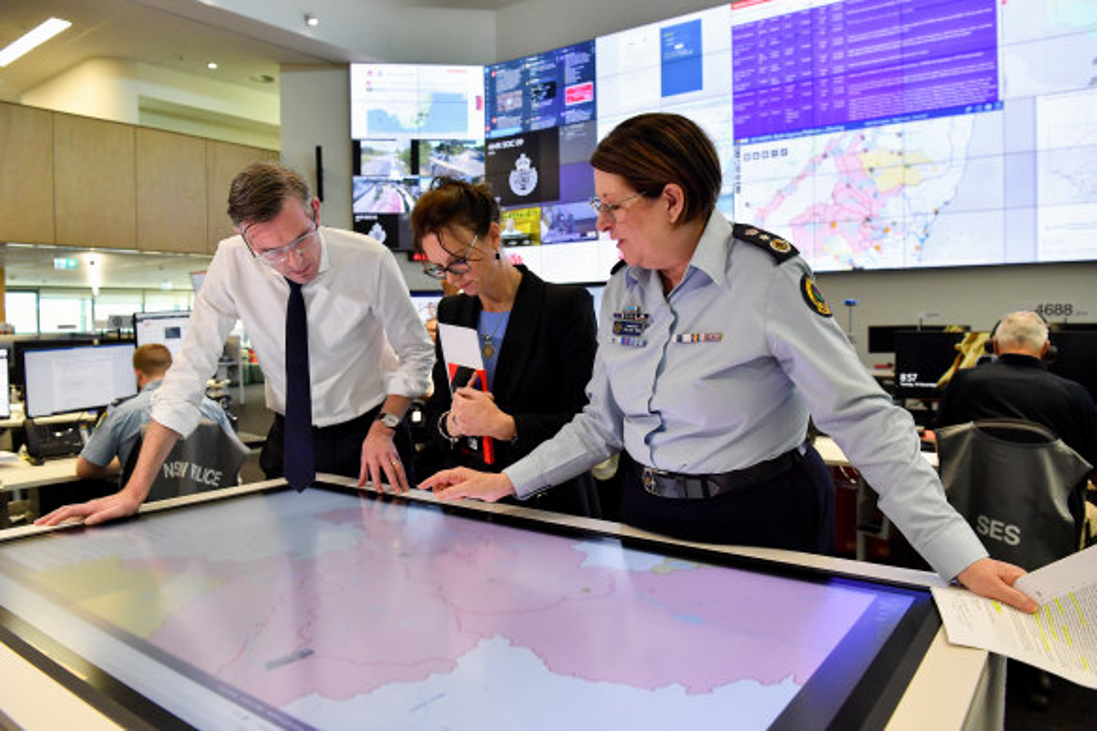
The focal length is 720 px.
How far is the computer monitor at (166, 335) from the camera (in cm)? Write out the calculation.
Opposite edges: (133, 324), (189, 324)
Real size ≈ 33.1 cm
Size in the image = 189 − 133 = 56 px
Depth = focal length × real size ÷ size in the image = 720 × 33.1 ÷ 56 = 425.6 cm
